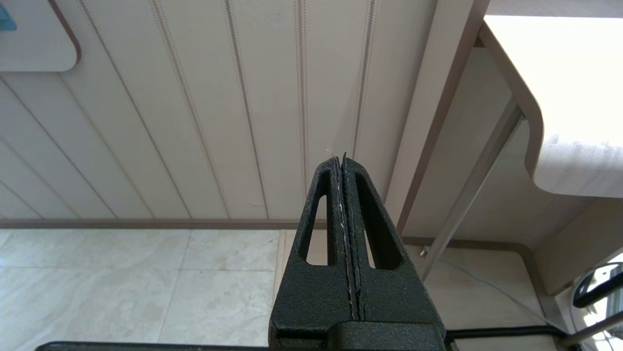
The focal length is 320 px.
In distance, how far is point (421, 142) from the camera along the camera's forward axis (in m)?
0.554

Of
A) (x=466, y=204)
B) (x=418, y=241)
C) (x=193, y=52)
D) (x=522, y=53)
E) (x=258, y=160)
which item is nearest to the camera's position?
(x=522, y=53)

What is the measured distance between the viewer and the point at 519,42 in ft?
1.087

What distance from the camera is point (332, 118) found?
2.308 feet

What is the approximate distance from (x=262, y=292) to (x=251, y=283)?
0.041m

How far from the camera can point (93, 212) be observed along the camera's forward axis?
0.976 m

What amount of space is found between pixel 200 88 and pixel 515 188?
767 millimetres

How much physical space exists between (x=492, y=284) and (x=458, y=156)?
0.442 meters

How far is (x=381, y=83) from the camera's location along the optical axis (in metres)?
0.635

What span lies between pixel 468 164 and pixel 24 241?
1320 mm

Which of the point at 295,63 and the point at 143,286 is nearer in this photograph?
the point at 295,63

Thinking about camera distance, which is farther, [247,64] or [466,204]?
[247,64]

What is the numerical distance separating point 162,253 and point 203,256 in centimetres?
12.5

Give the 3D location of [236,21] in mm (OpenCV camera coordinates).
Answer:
(-131, -275, 550)

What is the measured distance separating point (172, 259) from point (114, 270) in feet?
0.552

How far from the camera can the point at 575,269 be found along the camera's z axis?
821 millimetres

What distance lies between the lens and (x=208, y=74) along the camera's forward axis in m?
0.626

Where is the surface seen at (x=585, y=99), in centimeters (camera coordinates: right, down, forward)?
(23.4, -6.9, 27.3)

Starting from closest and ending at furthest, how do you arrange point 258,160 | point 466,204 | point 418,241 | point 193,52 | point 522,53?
point 522,53
point 466,204
point 193,52
point 258,160
point 418,241

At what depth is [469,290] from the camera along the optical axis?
2.975 ft

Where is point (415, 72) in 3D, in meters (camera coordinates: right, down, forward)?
(0.198, -0.207, 0.612)

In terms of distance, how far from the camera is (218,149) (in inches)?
30.54

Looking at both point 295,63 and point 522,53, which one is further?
point 295,63
